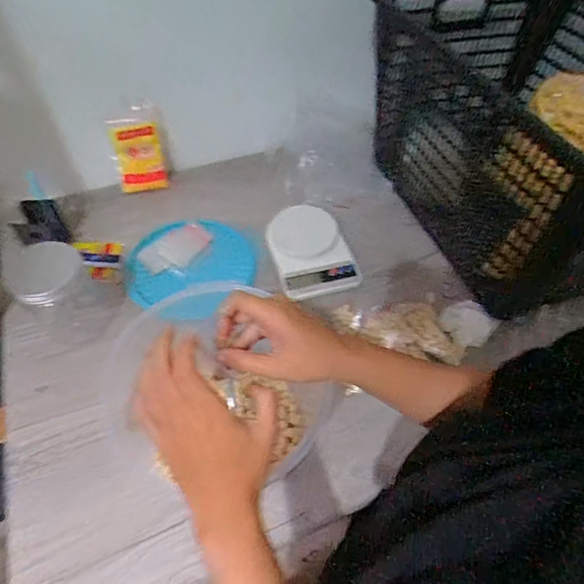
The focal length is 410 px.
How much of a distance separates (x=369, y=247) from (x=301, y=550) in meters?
0.470

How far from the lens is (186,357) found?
28.8cm

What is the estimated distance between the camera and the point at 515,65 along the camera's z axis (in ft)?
2.643

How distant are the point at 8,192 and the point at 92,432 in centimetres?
44.9

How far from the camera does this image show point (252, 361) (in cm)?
32.8

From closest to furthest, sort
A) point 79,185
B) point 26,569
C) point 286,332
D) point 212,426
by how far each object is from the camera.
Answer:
point 212,426
point 286,332
point 26,569
point 79,185

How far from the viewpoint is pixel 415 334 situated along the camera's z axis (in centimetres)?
60.1

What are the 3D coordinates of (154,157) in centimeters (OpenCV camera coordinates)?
(-25.9, -25.2, 76.7)

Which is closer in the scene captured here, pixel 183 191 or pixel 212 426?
pixel 212 426

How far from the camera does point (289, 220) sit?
707 millimetres

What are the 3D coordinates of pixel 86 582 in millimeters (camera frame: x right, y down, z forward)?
(-221, 313, 439)

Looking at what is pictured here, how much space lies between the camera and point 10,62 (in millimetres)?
617

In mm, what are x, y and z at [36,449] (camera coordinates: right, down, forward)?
(-320, 198, 510)

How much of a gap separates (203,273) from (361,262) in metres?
0.267

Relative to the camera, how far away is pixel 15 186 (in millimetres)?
702

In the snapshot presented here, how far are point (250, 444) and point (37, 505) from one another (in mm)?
348

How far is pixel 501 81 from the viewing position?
84.8 cm

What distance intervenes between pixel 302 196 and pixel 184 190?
23.7cm

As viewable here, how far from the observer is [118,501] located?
0.502 meters

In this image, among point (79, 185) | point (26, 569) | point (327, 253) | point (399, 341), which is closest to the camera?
point (26, 569)

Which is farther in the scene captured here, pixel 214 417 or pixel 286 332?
pixel 286 332

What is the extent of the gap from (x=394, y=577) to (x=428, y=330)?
330mm

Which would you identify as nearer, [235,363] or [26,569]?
[235,363]
